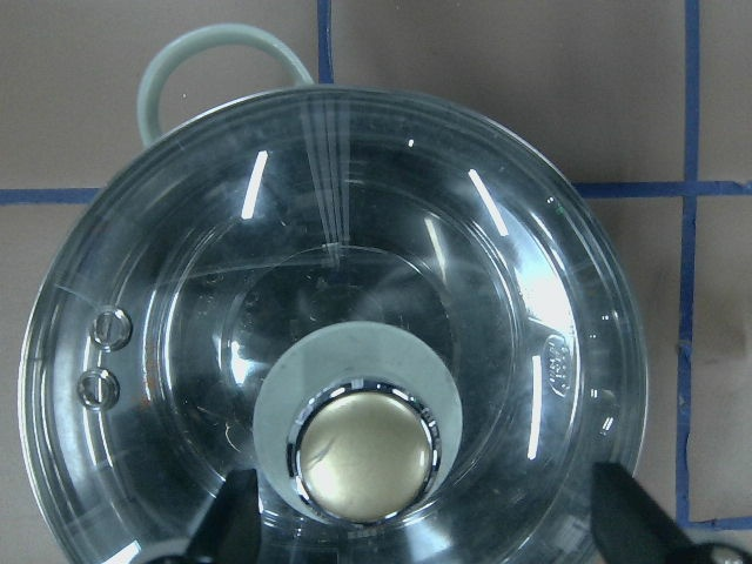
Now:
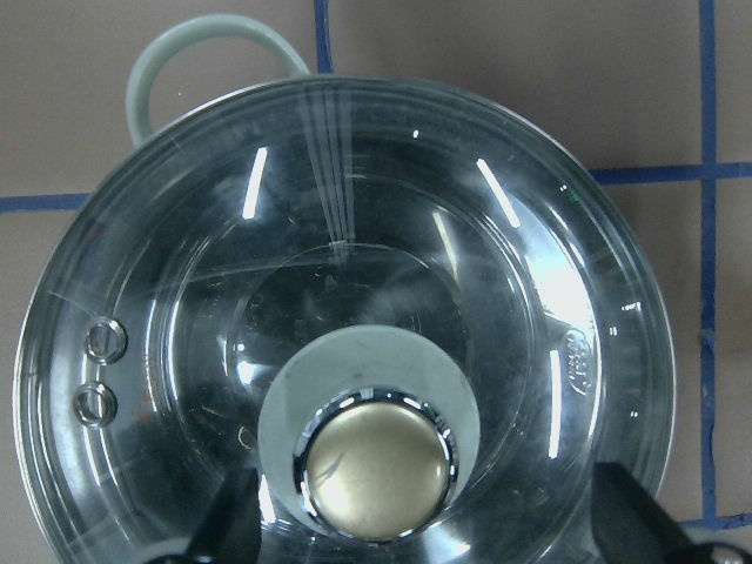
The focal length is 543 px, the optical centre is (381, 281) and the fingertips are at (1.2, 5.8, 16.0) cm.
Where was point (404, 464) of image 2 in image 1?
[390, 451]
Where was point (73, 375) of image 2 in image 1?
[76, 361]
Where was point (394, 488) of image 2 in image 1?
[380, 472]
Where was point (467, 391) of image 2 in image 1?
[451, 387]
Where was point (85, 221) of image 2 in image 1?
[95, 215]
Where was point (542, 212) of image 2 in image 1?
[528, 221]
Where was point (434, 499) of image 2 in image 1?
[417, 485]
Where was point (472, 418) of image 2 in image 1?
[456, 412]
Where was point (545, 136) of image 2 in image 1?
[532, 150]
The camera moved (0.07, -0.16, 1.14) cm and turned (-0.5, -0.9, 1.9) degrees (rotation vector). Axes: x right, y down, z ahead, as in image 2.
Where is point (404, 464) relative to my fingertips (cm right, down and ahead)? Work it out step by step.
Match in image 1: (390, 451)
Lens distortion: small
Corrected for the turn = (390, 451) rotated by (0.5, 0.9, -1.9) degrees = (404, 445)
Parallax in y = 445 - 464 = -19 px
Pixels from centre = 445 - 281 = 164 px
Depth = (focal length * move down - pixels from centre * move ahead) / parallax = (543 * (-0.16) - 164 * 1.14) / (-19) = (-86.88 - 186.96) / (-19) = -273.84 / (-19) = 14.4 cm
Right of the camera = (x - centre x) * depth / focal length = (404 - 381) * 14.4 / 543 = 0.6 cm
Down from the camera = (y - centre y) * depth / focal length = (464 - 281) * 14.4 / 543 = 4.9 cm
From the fingertips = (right, down, depth) - fingertips = (0.6, 4.9, 14.4) - (1.2, 5.8, 16.0) = (-0.6, -0.9, -1.6) cm
If I closed now, would that point be between the fingertips? maybe
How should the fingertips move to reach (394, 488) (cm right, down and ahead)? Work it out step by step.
Match in image 1: (380, 472)
Lens distortion: small
Corrected for the turn = (380, 472) rotated by (0.5, 0.9, -1.9) degrees = (395, 467)
Parallax in y = 467 - 488 = -21 px
Pixels from centre = 467 - 281 = 186 px
Depth = (focal length * move down - pixels from centre * move ahead) / parallax = (543 * (-0.16) - 186 * 1.14) / (-21) = (-86.88 - 212.04) / (-21) = -298.92 / (-21) = 14.2 cm
Right of the camera = (x - centre x) * depth / focal length = (394 - 381) * 14.2 / 543 = 0.3 cm
Down from the camera = (y - centre y) * depth / focal length = (488 - 281) * 14.2 / 543 = 5.4 cm
From the fingertips = (right, down, depth) - fingertips = (0.3, 5.4, 14.2) - (1.2, 5.8, 16.0) = (-0.9, -0.4, -1.8) cm
If I closed now, would that point be between the fingertips? yes
